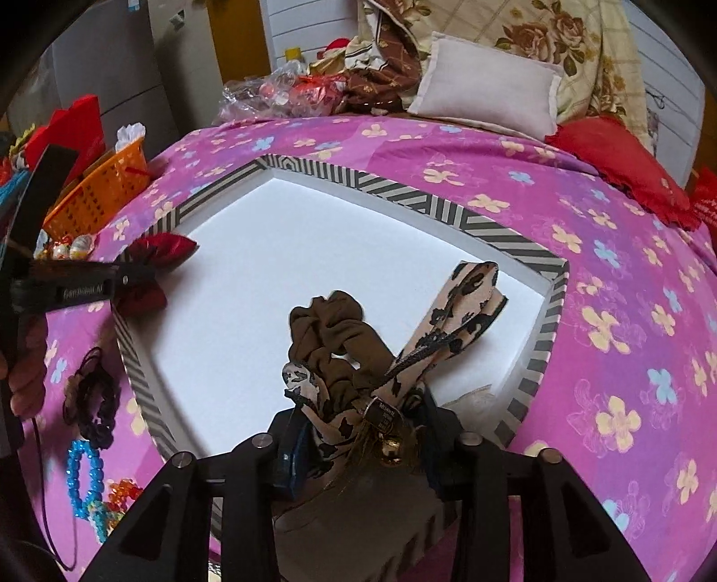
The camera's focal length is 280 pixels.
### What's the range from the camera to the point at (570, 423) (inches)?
Around 4.6in.

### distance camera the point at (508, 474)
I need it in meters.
Around 0.063m.

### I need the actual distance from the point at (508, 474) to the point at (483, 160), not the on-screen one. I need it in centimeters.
Around 38.1cm.

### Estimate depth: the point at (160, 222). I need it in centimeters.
Around 22.3cm.

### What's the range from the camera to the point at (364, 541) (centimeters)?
Around 9.6cm.

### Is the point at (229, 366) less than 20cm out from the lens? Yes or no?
Yes.

